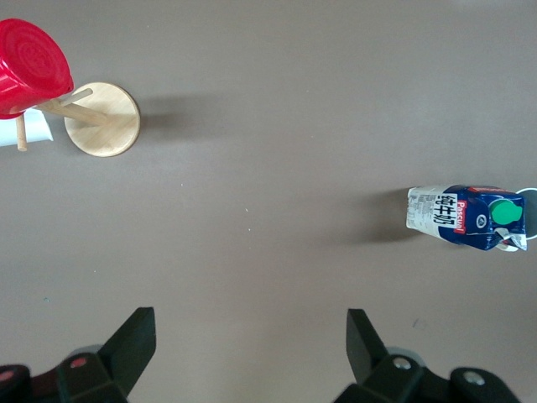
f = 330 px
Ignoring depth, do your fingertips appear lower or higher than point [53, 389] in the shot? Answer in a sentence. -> The fingertips are higher in the shot.
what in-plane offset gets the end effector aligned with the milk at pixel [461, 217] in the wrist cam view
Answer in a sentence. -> In the plane perpendicular to the gripper's axis, the tool must move to align with the milk at pixel [461, 217] by 27.6 centimetres to the right and 2.0 centimetres up.
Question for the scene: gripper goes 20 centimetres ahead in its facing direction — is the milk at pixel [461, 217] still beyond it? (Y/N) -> Y.
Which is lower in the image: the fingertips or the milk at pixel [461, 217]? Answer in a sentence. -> The fingertips are lower in the image.
